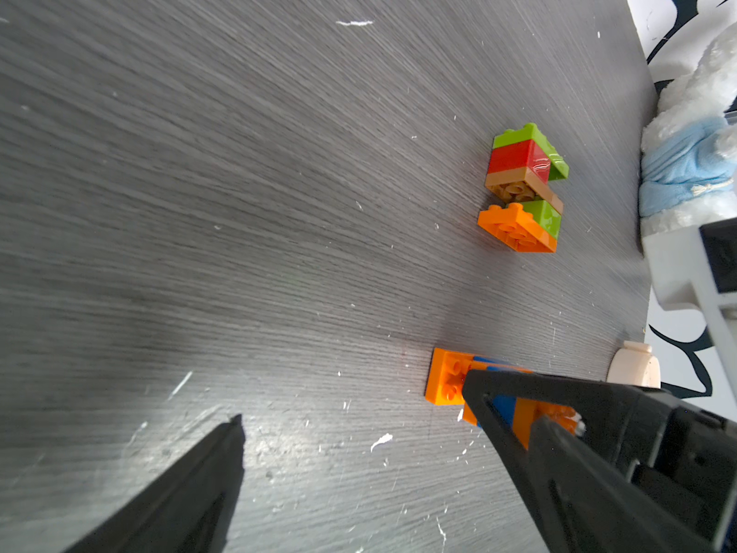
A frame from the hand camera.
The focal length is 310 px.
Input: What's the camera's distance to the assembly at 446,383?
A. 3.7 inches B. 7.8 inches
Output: B
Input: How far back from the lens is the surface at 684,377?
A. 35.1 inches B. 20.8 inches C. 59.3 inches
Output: B
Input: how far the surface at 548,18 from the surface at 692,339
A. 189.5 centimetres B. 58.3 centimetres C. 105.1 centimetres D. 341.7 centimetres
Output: B
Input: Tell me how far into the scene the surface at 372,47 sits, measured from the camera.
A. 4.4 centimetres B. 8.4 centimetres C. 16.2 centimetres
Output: C
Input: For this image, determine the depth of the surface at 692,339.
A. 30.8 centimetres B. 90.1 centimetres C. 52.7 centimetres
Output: C
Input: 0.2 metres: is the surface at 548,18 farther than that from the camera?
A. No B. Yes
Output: B
